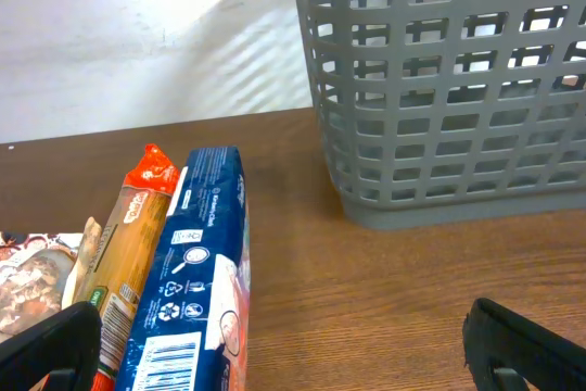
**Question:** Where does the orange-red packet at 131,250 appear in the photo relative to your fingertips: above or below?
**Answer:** In the photo, the orange-red packet at 131,250 is above the fingertips.

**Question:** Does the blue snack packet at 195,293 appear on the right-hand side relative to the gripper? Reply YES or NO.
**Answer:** NO

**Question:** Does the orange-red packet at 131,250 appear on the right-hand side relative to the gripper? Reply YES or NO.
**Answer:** NO

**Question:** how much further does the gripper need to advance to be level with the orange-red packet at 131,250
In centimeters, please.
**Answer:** Ignoring sideways offset, the orange-red packet at 131,250 is ahead of the fingertips along the approach axis by 15.6 cm.

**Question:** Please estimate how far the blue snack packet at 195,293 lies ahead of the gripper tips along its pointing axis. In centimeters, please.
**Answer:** Moving straight along its axis, the tool tip reaches the level of the blue snack packet at 195,293 after 9.9 cm.

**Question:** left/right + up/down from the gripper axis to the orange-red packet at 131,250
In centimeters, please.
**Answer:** Aligning the claw with the orange-red packet at 131,250 in the tool frame takes 12.7 cm to the left and 8.6 cm down.

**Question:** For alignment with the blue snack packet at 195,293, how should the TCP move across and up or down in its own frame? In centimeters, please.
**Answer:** To line the gripper up with the blue snack packet at 195,293 in its own frame, it should move 6.1 cm to the left and 7.8 cm down.

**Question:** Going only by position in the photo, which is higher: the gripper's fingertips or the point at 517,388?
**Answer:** The gripper's fingertips are higher in the photo.

